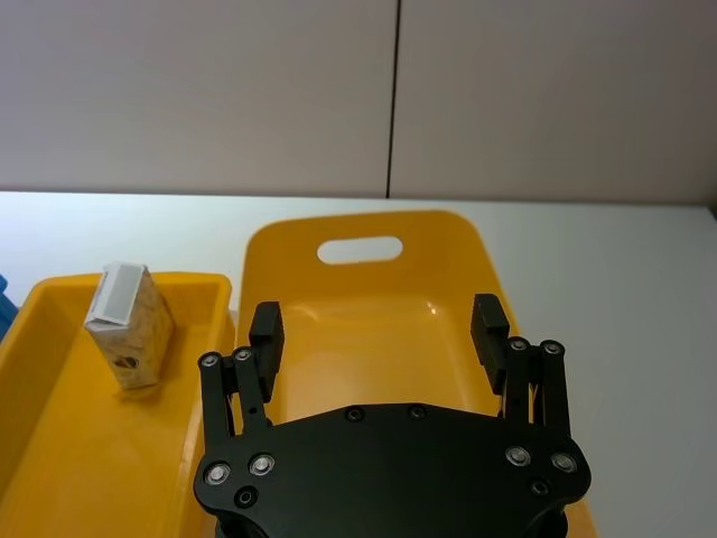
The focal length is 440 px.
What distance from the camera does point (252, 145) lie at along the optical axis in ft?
1.788

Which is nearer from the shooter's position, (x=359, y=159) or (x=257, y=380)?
(x=257, y=380)

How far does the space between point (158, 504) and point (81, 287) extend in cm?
20.5

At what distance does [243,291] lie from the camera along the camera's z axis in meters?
0.346

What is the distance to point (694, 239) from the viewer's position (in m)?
0.553

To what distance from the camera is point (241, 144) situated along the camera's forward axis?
21.40 inches

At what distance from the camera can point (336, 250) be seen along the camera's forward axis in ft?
1.732

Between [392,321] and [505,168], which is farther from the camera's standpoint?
[505,168]

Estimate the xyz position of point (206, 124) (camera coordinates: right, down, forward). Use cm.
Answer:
(-18.1, -17.2, 52.3)

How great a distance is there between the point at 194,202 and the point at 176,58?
184mm

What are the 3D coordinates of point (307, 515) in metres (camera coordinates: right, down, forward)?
(-0.011, 0.054, 0.097)

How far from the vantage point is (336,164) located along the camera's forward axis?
1.856 feet

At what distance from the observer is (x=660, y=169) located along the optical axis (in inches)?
22.08

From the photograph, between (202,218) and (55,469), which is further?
(202,218)

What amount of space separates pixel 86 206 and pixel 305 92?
1.095 feet

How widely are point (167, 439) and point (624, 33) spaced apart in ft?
1.900

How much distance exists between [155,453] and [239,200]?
1.097 feet

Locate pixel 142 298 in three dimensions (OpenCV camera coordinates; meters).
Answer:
(-0.180, 0.025, 0.365)

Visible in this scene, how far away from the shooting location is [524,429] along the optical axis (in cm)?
11.3

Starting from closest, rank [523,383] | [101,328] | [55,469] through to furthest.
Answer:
[523,383] → [101,328] → [55,469]

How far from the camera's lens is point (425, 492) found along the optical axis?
10.0 centimetres

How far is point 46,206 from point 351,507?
25.50 inches

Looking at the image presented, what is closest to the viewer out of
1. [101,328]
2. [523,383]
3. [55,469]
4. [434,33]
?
[523,383]
